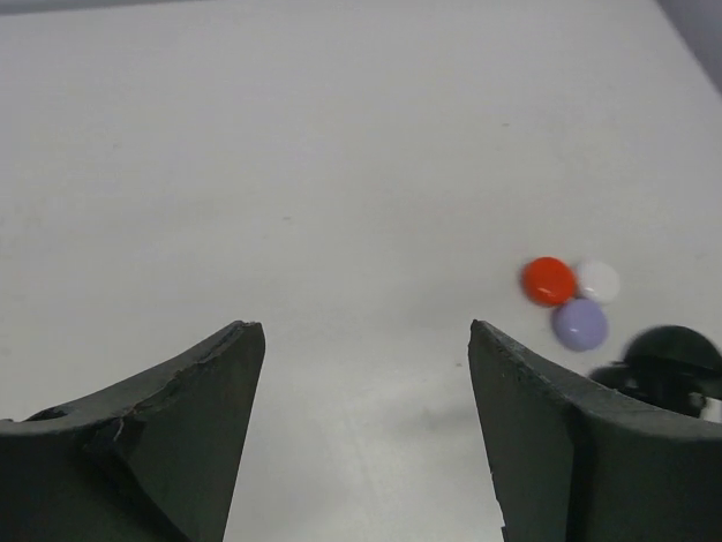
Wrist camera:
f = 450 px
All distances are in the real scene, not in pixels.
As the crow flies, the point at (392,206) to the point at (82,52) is 353 millimetres.
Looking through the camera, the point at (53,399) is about 341 millimetres away.
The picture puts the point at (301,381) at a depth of 378 millimetres.
